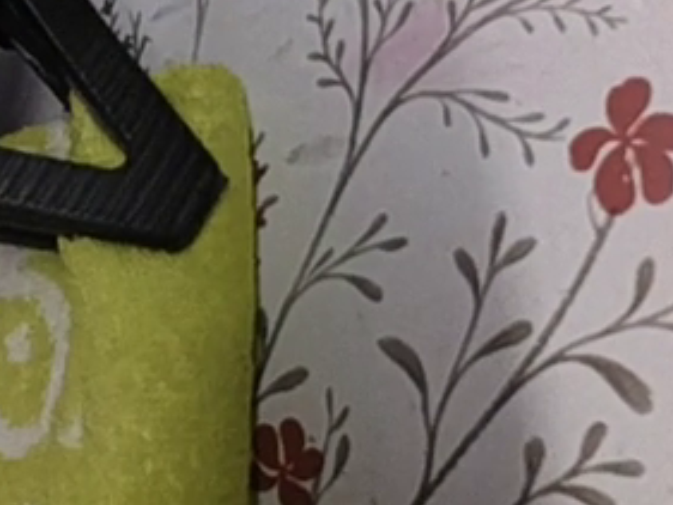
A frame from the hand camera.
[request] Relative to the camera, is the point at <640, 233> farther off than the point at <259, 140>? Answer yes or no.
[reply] No.
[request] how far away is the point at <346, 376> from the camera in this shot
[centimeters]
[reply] 13.0 centimeters.
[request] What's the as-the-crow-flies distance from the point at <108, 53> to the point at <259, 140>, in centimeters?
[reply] 3.2 centimeters.
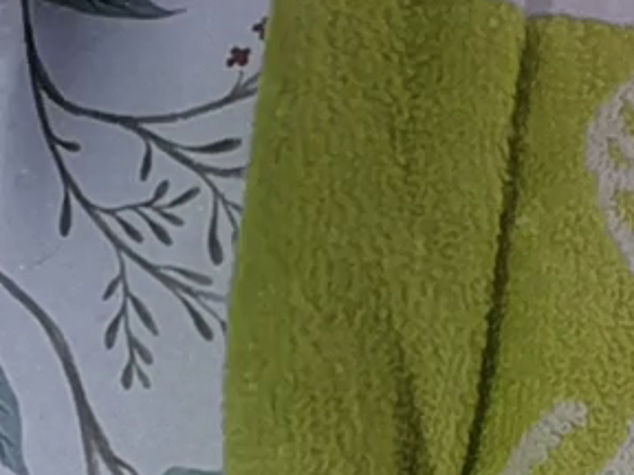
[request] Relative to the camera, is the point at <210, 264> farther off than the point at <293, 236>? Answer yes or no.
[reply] Yes.
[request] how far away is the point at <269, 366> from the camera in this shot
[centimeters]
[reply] 8.4 centimeters.
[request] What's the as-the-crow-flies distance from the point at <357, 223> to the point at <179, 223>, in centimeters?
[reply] 3.8 centimeters.
